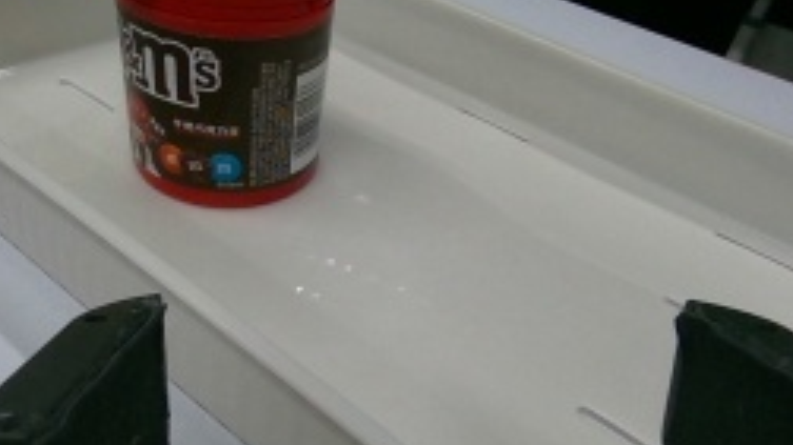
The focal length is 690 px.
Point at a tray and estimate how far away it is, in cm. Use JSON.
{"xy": [769, 222], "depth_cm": 24.8}
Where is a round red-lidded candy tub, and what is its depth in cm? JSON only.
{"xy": [225, 55], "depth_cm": 19.0}
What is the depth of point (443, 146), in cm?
27.5
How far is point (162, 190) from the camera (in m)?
0.228
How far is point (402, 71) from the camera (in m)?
0.324
